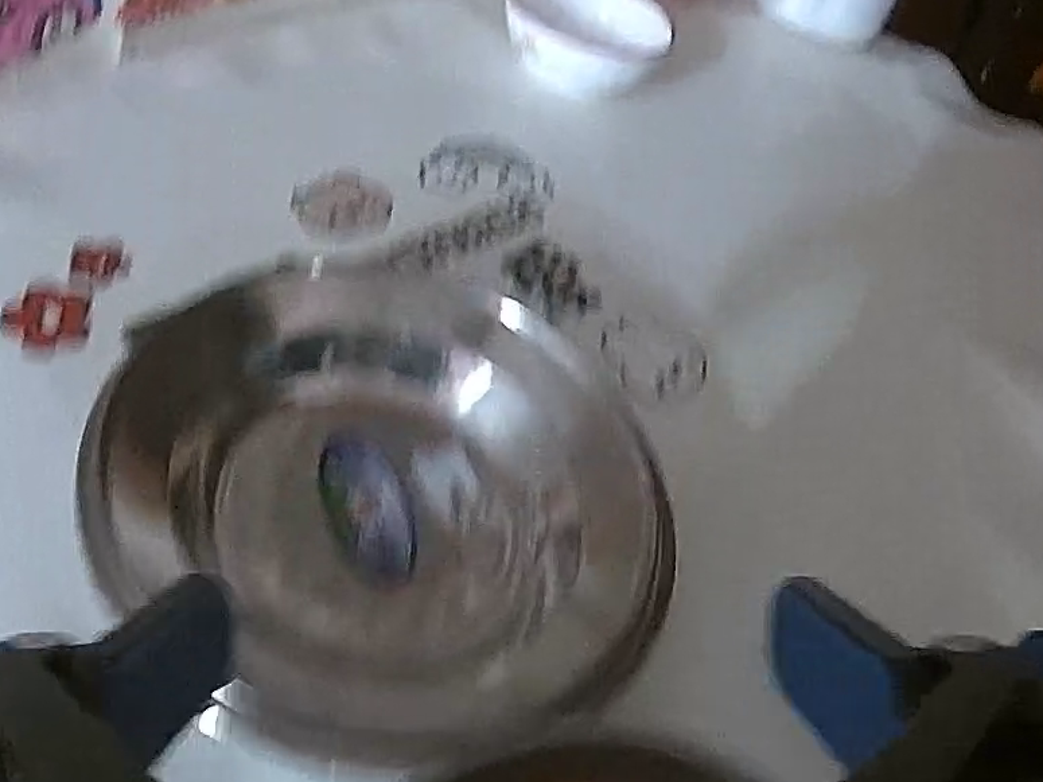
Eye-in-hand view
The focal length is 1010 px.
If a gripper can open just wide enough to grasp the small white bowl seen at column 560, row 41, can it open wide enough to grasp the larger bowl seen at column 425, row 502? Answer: No.
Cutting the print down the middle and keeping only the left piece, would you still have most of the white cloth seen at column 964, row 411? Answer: No.
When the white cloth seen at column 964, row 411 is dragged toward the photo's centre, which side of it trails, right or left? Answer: Right.
